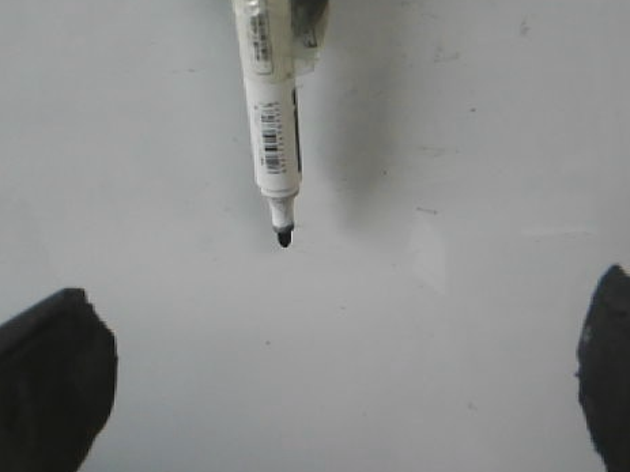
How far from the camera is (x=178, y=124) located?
8.63 inches

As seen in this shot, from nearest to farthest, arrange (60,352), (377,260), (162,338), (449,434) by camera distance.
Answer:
(60,352), (377,260), (162,338), (449,434)

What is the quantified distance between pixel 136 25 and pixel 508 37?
0.114 m

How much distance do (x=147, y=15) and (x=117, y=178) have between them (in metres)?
0.058

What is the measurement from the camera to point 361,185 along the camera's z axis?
230 mm

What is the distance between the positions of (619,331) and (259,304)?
17.3cm

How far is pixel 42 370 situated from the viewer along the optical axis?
91mm

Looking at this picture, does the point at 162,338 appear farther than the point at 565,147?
Yes

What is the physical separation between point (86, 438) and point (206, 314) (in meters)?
0.158

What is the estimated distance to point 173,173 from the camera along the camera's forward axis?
0.229 m

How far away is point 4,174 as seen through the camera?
231 millimetres

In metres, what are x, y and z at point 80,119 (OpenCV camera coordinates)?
(-0.076, -0.038, 0.219)

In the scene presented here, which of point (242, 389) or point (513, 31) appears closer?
point (513, 31)

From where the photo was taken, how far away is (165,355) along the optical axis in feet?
0.893

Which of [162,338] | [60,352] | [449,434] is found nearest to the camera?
[60,352]

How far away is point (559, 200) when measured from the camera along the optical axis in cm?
23.2

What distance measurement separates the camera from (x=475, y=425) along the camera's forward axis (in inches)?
11.46

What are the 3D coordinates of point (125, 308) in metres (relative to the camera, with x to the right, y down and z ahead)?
(-0.071, 0.027, 0.260)

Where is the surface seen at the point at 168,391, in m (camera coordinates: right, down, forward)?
(-0.060, 0.063, 0.282)

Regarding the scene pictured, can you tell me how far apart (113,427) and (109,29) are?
0.561ft

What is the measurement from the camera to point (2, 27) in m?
0.204

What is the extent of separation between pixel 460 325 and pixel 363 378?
0.152ft
